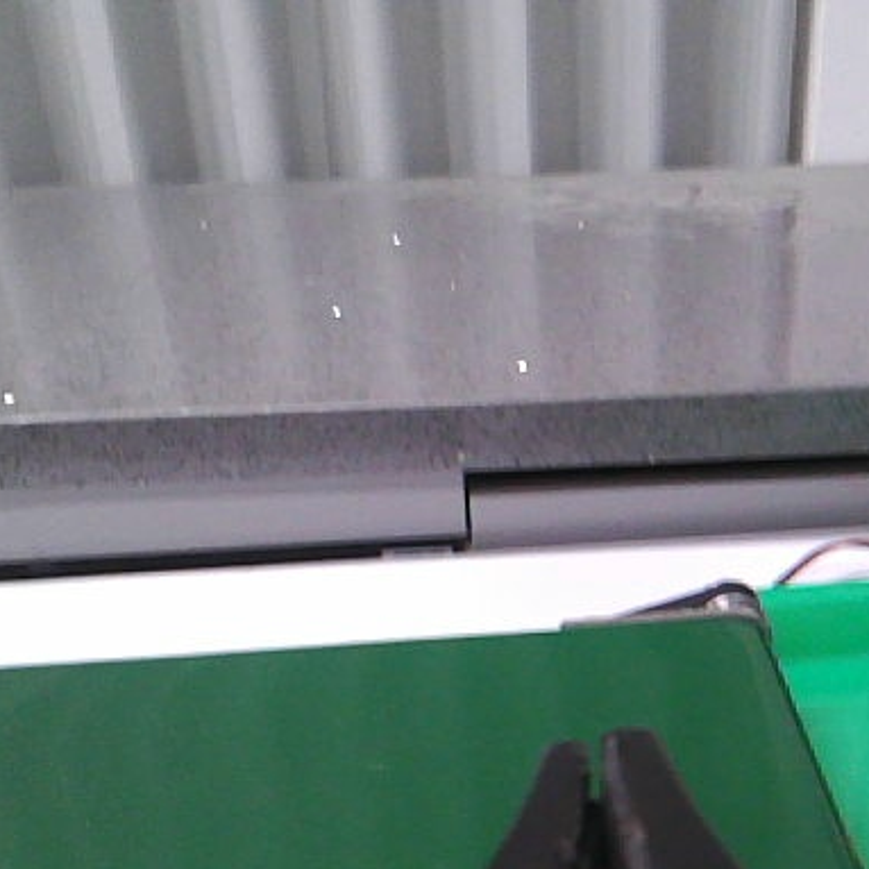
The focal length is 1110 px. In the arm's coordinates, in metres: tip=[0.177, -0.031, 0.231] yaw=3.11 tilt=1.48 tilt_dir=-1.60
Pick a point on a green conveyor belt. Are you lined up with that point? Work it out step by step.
Green conveyor belt: pixel (323, 795)
Where the gripper would land if lowered vertically: below the image
Error right in the image ≈ -0.090 m
Error up in the image ≈ 0.185 m
Image right, in the arm's axes = (cos(yaw), sin(yaw)) = (cos(3.11), sin(3.11)) = (-1.000, 0.032)
Image up, in the arm's axes = (-sin(yaw), cos(yaw)) = (-0.032, -1.000)
Move = error right × image right + error up × image up = -0.090 × (-1.000, 0.032) + 0.185 × (-0.032, -1.000) = (0.084, -0.188) m
Goal = tip + move = (0.177, -0.031) + (0.084, -0.188) = (0.261, -0.219) m
Distance to move = √(0.084² + (-0.188)²) = 0.206 m
Lined up (within 0.02 m)? 0.206 ≥ 0.02, so no
